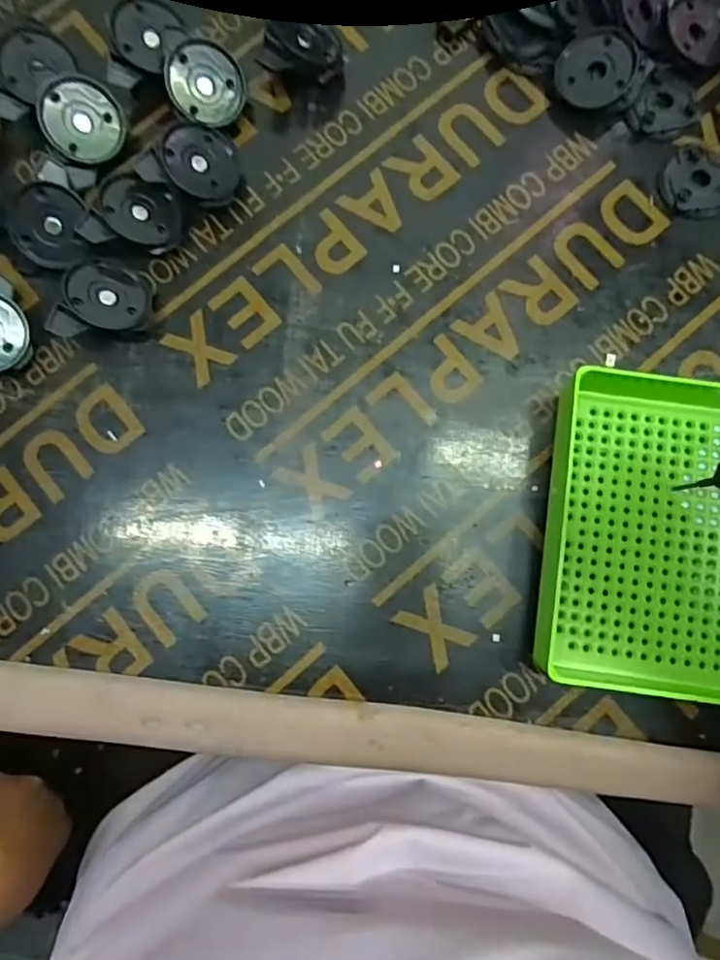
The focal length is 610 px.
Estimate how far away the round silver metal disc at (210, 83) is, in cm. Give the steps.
Edge pixels: (205, 39), (205, 127)
Actual span ≈ 4.9 cm
Span in pixels = 127 - 39 = 88 px
Distance = focal length · actual span / span in pixels = 610 · 4.9 / 88 = 34.0 cm
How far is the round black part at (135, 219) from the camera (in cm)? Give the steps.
Edge pixels: (99, 213), (182, 213)
Actual span ≈ 4.5 cm
Span in pixels = 182 - 99 = 83 px
Distance = focal length · actual span / span in pixels = 610 · 4.5 / 83 = 33.1 cm
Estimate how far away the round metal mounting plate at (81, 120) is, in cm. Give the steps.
Edge pixels: (82, 75), (83, 166)
Actual span ≈ 5.0 cm
Span in pixels = √((83 - 82)² + (166 - 75)²) = 91 px
Distance = focal length · actual span / span in pixels = 610 · 5.0 / 91 = 33.5 cm
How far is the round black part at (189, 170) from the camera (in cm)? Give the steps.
Edge pixels: (136, 159), (230, 201)
Actual span ≈ 5.7 cm
Span in pixels = √((230 - 136)² + (201 - 159)²) = 103 px
Distance = focal length · actual span / span in pixels = 610 · 5.7 / 103 = 33.8 cm
